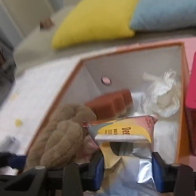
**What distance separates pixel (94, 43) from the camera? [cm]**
Roughly 73.7 cm

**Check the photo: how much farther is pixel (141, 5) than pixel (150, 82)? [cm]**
Roughly 22.2 cm

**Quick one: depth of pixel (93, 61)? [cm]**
Roughly 39.5 cm

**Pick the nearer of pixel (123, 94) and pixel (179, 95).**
Pixel (179, 95)

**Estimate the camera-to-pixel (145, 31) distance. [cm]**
Roughly 61.8 cm

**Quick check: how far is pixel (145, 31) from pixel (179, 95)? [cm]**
Roughly 43.2 cm

